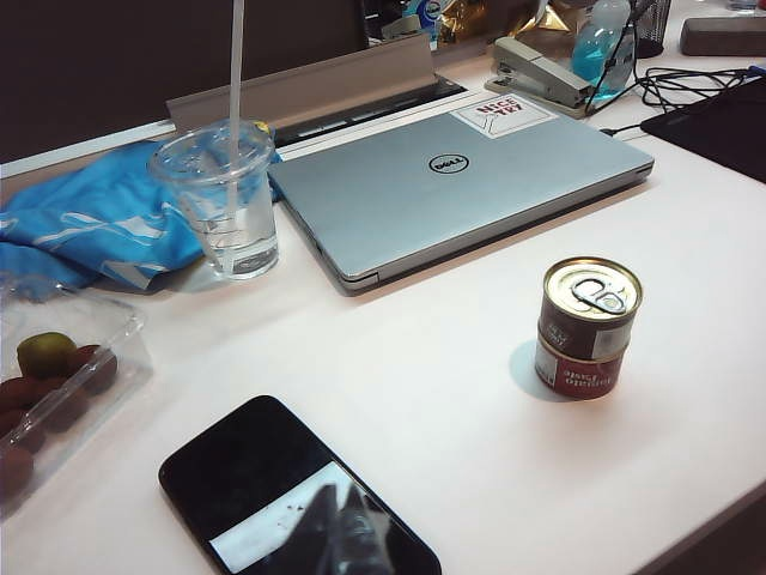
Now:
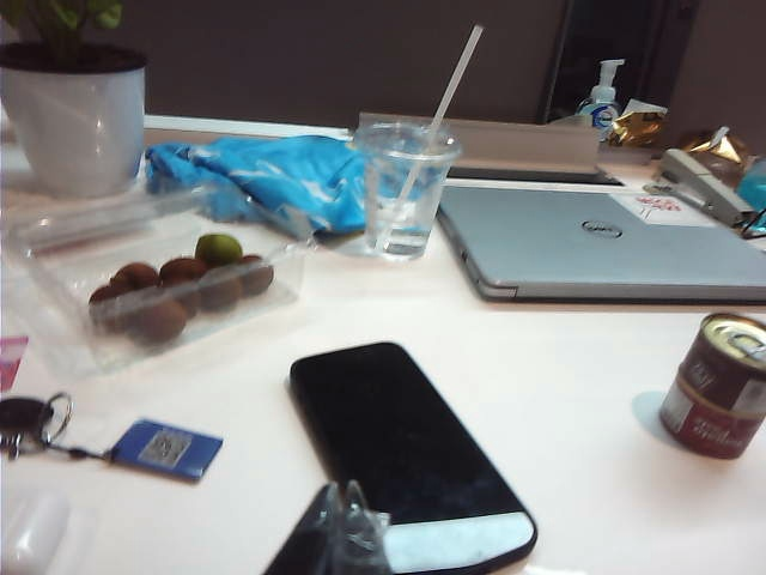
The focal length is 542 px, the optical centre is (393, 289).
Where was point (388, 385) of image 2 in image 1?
[267, 451]
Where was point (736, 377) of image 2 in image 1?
[586, 331]
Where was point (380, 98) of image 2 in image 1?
[183, 76]
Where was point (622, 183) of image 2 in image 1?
[464, 88]
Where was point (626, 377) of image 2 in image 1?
[500, 335]
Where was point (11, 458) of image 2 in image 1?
out of view
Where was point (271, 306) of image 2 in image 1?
[125, 394]
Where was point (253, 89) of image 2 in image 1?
[35, 113]
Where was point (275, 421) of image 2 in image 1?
[161, 541]
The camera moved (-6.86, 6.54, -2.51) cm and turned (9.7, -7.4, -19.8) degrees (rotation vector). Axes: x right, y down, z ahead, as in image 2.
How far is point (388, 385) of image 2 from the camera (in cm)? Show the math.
In image 1: (267, 451)
Lens distortion: small
With the camera's turn undone = (267, 451) rotated by (-9.7, 7.4, 19.8) degrees = (268, 506)
Shift in y = 506 - 385 = 121 px
Pixels from centre = 506 - 289 = 217 px
Depth = (focal length × move down - pixels from centre × move ahead) / shift = (542 × 6.54 - 217 × (-2.51)) / 121 = (3544.68 - (-544.67)) / 121 = 4089.35 / 121 = 33.8 cm
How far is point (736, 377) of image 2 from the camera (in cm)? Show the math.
In image 1: (586, 331)
Lens distortion: small
With the camera's turn undone = (586, 331) rotated by (-9.7, 7.4, 19.8) degrees = (632, 512)
Shift in y = 512 - 377 = 135 px
Pixels from centre = 512 - 289 = 223 px
Depth = (focal length × move down - pixels from centre × move ahead) / shift = (542 × 6.54 - 223 × (-2.51)) / 135 = (3544.68 - (-559.73)) / 135 = 4104.41 / 135 = 30.4 cm
